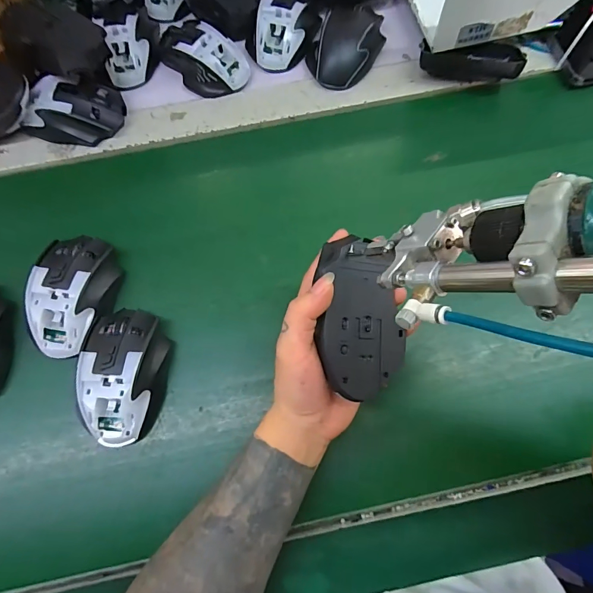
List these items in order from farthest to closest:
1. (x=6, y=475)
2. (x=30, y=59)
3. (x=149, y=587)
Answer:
(x=30, y=59) → (x=6, y=475) → (x=149, y=587)

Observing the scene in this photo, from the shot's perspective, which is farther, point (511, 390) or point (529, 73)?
point (529, 73)

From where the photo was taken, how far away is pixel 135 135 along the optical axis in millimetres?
442

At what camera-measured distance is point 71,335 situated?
357 mm

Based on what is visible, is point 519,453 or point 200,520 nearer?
point 200,520

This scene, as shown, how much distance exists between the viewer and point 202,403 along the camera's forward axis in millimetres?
356

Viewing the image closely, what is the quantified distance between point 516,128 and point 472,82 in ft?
0.239

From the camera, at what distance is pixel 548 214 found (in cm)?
14.0

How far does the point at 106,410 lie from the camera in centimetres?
33.2

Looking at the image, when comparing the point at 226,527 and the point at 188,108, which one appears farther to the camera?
the point at 188,108

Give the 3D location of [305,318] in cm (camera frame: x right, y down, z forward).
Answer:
(0.6, 1.5, 25.4)

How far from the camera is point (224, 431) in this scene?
0.348 meters

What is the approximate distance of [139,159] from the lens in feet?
1.447

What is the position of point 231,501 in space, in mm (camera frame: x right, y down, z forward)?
(-45, 142, 270)

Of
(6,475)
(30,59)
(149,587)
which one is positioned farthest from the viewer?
(30,59)

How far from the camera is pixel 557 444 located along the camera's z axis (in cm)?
34.8

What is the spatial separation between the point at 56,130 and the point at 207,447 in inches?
14.76

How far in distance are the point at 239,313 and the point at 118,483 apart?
0.183 metres

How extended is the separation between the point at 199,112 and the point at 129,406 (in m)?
0.327

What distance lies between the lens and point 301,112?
44.4cm

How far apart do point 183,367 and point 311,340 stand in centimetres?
16.1

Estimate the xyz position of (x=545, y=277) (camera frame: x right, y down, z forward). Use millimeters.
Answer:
(87, -7, 136)

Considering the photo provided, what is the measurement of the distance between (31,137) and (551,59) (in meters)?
0.601
